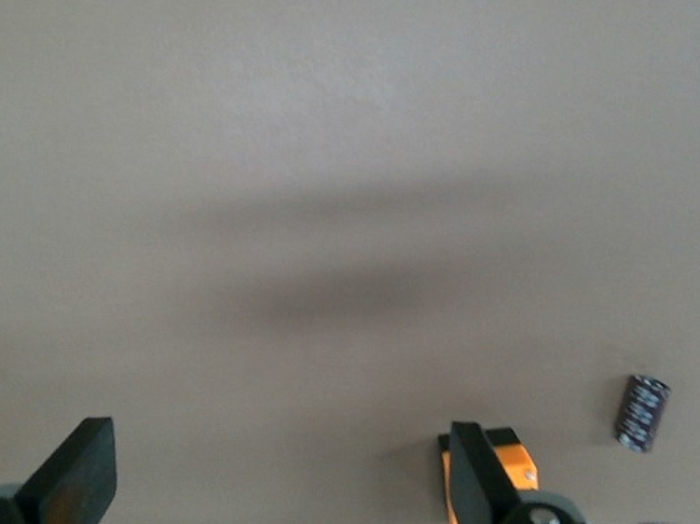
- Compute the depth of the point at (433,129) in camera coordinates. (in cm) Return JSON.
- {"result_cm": 48.2}
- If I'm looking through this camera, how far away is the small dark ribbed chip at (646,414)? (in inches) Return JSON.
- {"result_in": 20.3}
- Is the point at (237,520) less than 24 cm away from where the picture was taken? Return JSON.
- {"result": false}
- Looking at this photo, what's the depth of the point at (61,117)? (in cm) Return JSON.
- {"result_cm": 47.4}
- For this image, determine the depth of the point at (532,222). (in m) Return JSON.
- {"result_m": 0.502}
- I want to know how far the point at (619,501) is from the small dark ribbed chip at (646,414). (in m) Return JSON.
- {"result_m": 0.106}
